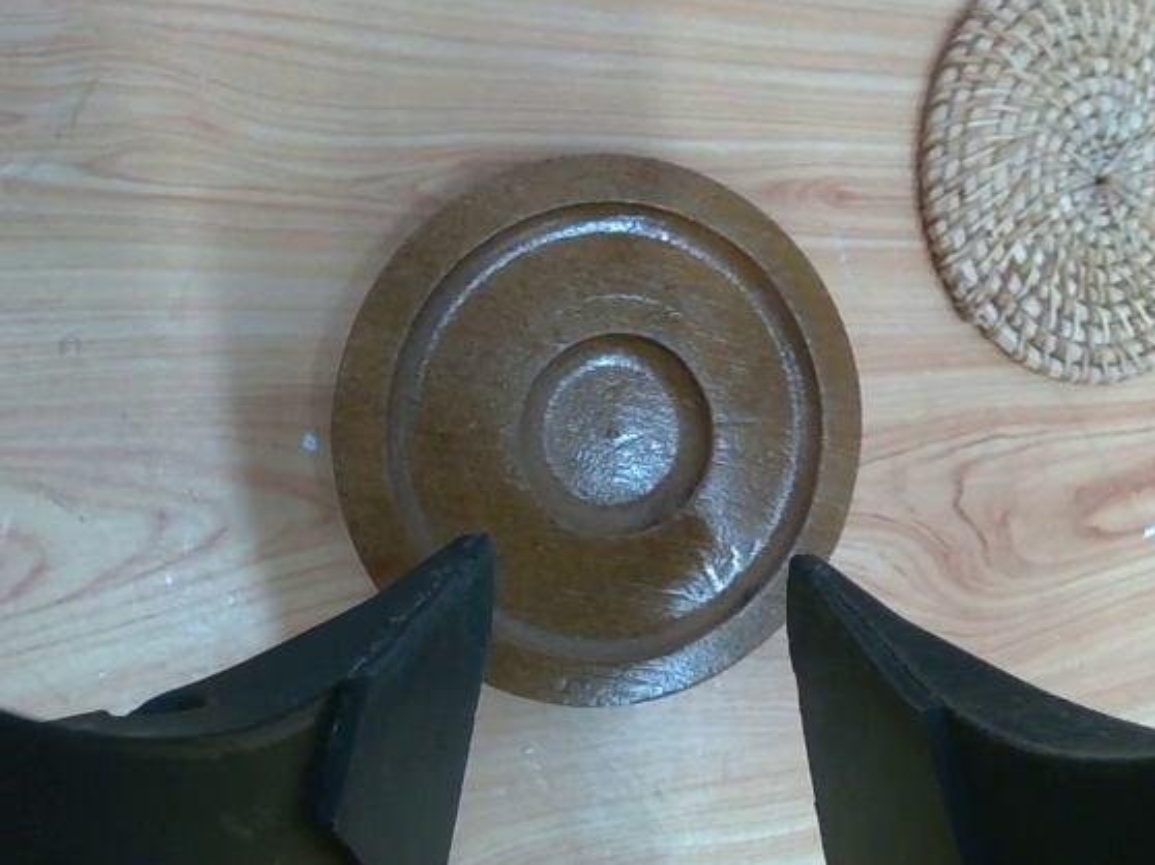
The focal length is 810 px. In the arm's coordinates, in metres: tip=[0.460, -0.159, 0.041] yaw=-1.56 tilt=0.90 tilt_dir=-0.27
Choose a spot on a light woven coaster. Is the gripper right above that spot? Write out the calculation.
Light woven coaster: pixel (1081, 145)
Spot straight below the gripper: (612, 554)
Error right in the image ≈ 0.123 m
Error up in the image ≈ 0.102 m
Image right, in the arm's axes = (cos(yaw), sin(yaw)) = (cos(-1.56), sin(-1.56)) = (0.011, -1.000)
Image up, in the arm's axes = (-sin(yaw), cos(yaw)) = (1.000, 0.011)
Move = error right × image right + error up × image up = 0.123 × (0.011, -1.000) + 0.102 × (1.000, 0.011) = (0.103, -0.122) m
Goal = tip + move = (0.460, -0.159) + (0.103, -0.122) = (0.563, -0.281) m
Distance to move = √(0.103² + (-0.122)²) = 0.160 m
Lined up (within 0.02 m)? 0.160 ≥ 0.02, so no
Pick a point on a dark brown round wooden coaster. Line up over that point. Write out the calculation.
Dark brown round wooden coaster: pixel (599, 365)
Spot straight below the gripper: (612, 554)
Error right in the image ≈ -0.005 m
Error up in the image ≈ 0.038 m
Image right, in the arm's axes = (cos(yaw), sin(yaw)) = (cos(-1.56), sin(-1.56)) = (0.011, -1.000)
Image up, in the arm's axes = (-sin(yaw), cos(yaw)) = (1.000, 0.011)
Move = error right × image right + error up × image up = -0.005 × (0.011, -1.000) + 0.038 × (1.000, 0.011) = (0.038, 0.005) m
Goal = tip + move = (0.460, -0.159) + (0.038, 0.005) = (0.498, -0.154) m
Distance to move = √(0.038² + 0.005²) = 0.038 m
Already lined up (within 0.02 m)? 0.038 ≥ 0.02, so no
